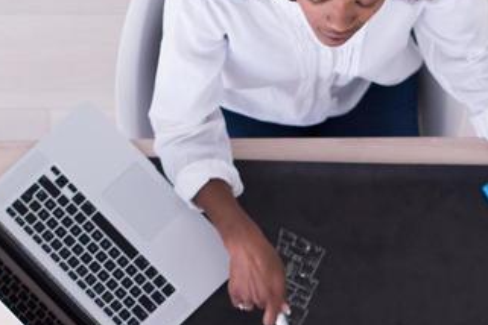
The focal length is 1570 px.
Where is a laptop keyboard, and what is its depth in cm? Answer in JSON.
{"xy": [90, 251], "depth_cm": 243.2}
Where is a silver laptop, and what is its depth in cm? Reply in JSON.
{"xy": [87, 249], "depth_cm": 243.2}
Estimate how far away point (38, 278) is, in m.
2.426
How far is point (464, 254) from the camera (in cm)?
250.1
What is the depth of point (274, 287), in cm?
240.6
